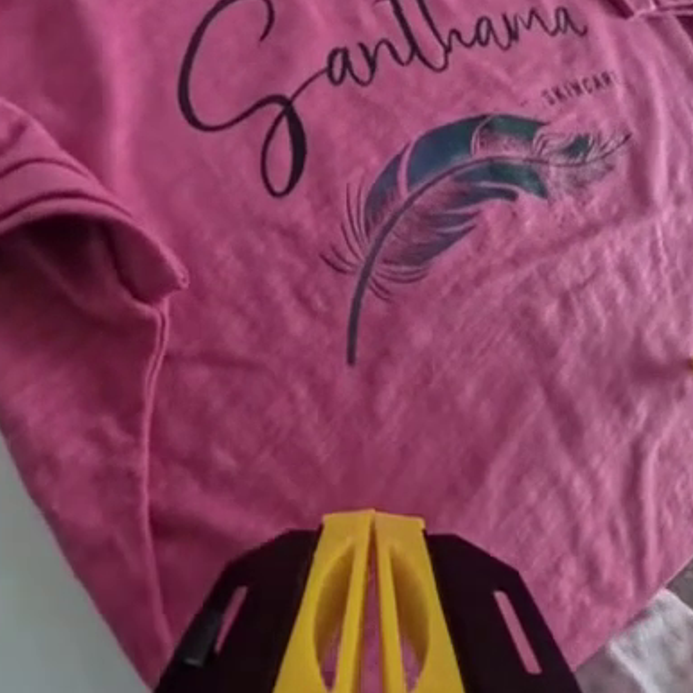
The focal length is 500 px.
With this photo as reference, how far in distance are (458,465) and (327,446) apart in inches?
2.65

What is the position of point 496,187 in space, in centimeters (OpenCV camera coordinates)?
(7.5, -8.6, 25.8)

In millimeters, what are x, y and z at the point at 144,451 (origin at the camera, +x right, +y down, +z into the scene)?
(-83, 39, 195)

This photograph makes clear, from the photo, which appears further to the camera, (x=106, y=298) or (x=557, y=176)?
(x=557, y=176)

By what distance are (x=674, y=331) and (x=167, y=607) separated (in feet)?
1.09

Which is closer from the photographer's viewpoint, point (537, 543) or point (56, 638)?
point (56, 638)

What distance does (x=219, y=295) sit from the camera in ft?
0.70

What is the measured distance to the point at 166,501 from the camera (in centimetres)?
19.9

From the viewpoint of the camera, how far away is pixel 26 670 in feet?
0.56

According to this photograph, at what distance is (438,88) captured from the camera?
0.830 feet

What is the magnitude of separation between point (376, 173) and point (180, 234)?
92 millimetres

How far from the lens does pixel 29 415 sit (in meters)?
0.18

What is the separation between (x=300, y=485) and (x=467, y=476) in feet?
0.28

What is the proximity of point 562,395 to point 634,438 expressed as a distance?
64 millimetres

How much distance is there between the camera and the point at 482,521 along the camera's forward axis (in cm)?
24.0

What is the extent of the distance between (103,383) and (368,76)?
0.19 meters

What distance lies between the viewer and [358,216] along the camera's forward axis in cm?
23.5

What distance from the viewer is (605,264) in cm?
27.5

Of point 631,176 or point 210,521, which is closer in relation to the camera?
point 210,521

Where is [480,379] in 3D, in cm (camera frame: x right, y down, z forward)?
(6.6, 1.5, 24.7)

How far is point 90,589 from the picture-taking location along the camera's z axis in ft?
0.59
